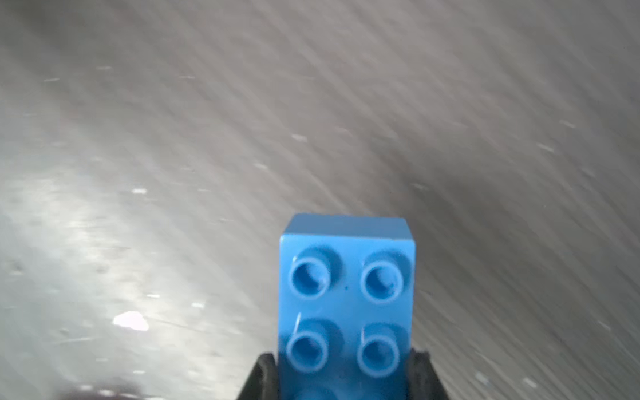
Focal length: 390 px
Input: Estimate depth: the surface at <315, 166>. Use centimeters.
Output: 16 cm.
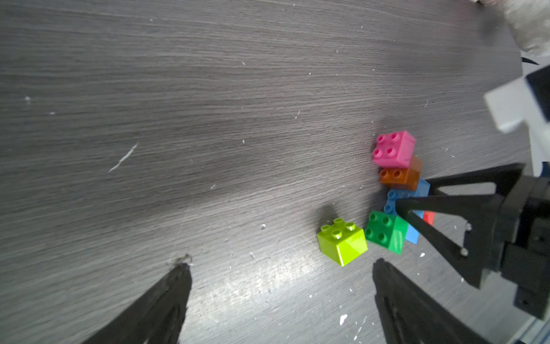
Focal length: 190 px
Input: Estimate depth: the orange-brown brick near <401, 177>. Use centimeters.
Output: 20 cm.
